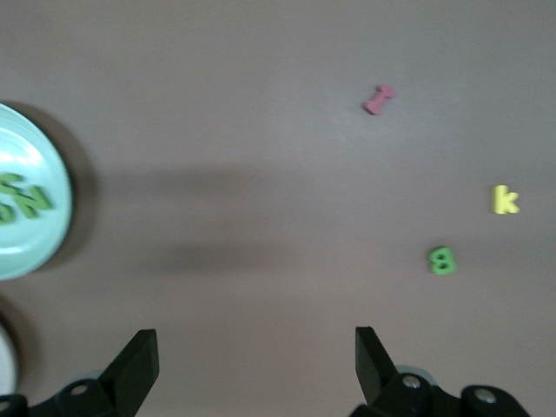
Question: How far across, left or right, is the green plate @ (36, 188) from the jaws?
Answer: 10.3 inches to the left.

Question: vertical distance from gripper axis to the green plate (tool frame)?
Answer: 2.3 inches up.

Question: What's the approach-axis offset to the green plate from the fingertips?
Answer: ~8.8 inches.

